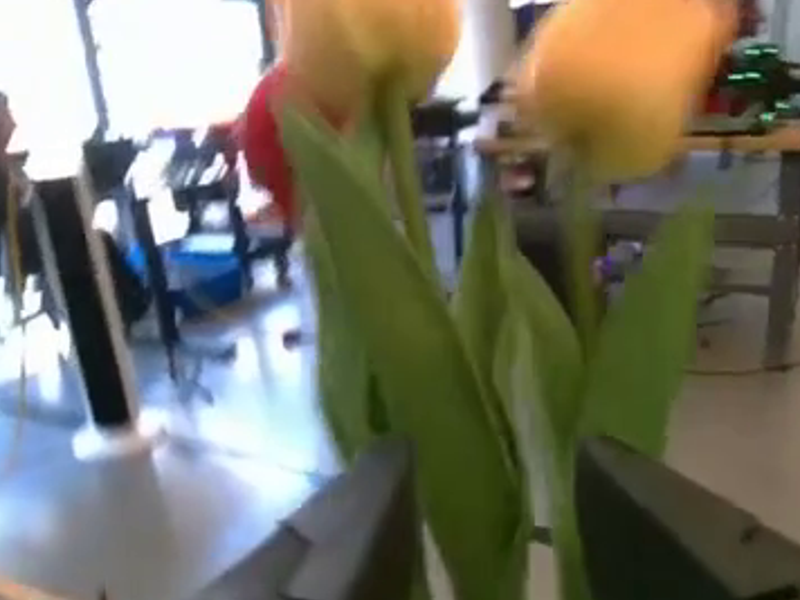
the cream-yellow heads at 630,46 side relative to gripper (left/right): right
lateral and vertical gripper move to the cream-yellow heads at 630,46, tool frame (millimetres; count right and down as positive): 25, -59
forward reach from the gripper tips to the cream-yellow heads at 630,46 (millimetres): 51
